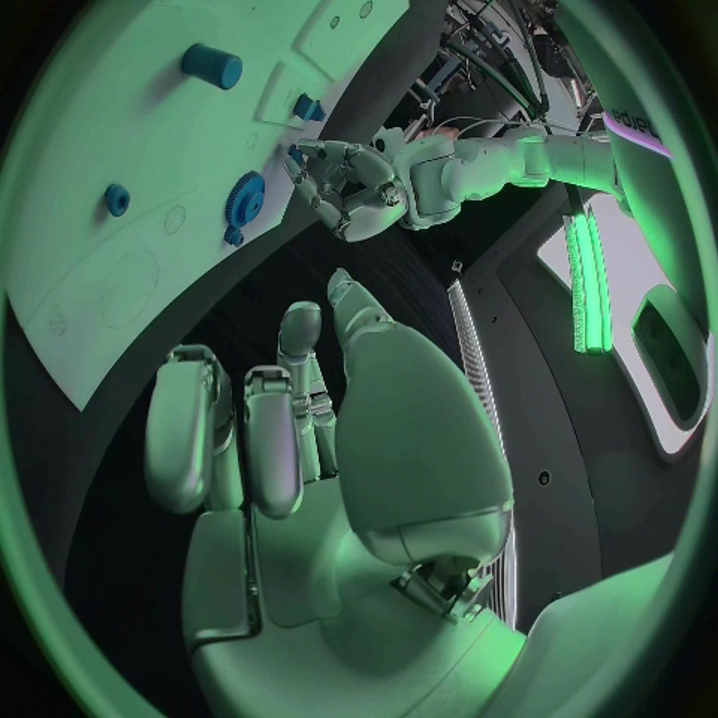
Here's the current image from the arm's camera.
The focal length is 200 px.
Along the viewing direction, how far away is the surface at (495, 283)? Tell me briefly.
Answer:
It's roughly 2.08 metres from the lens.
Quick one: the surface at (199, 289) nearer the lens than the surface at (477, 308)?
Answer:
yep
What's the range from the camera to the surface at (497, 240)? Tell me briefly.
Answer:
Somewhere near 2.34 metres.
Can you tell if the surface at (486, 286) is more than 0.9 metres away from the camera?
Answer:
yep
